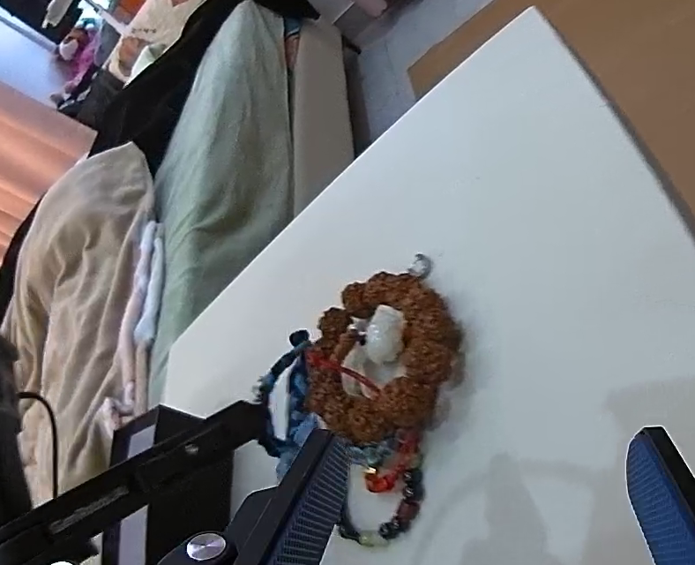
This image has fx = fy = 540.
the spot at pixel x=371, y=82 depth (mm): 1470
depth of the spot at pixel x=507, y=216 (mm): 233
real distance the spot at pixel x=371, y=82 to the spot at pixel x=200, y=68 (mm): 519
